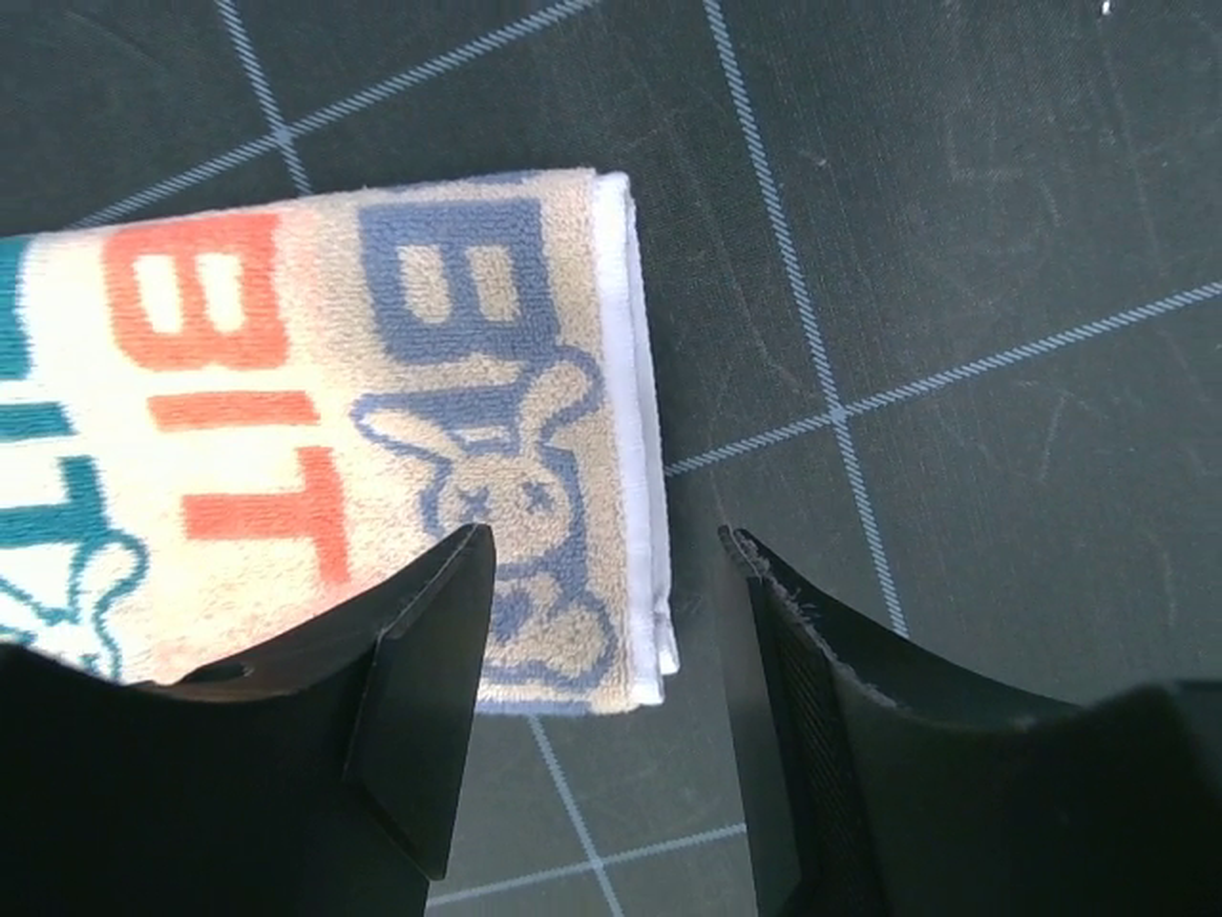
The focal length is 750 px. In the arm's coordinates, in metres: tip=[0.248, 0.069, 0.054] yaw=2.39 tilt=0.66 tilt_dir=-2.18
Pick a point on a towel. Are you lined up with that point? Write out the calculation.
Towel: at (260, 402)
Where the gripper would land if lowered straight down: (613, 513)
Error right in the image ~ -0.081 m
Error up in the image ~ 0.025 m
Image right, in the arm's axes = (cos(yaw), sin(yaw)) = (cos(2.39), sin(2.39)) = (-0.731, 0.683)
Image up, in the arm's axes = (-sin(yaw), cos(yaw)) = (-0.683, -0.731)
Move = error right * image right + error up * image up = -0.081 * (-0.731, 0.683) + 0.025 * (-0.683, -0.731) = (0.042, -0.074) m
Goal = tip + move = (0.248, 0.069) + (0.042, -0.074) = (0.290, -0.005) m
Distance to move = sqrt(0.042**2 + (-0.074)**2) = 0.085 m
Lined up (within 0.02 m)? 0.085 >= 0.02, so no
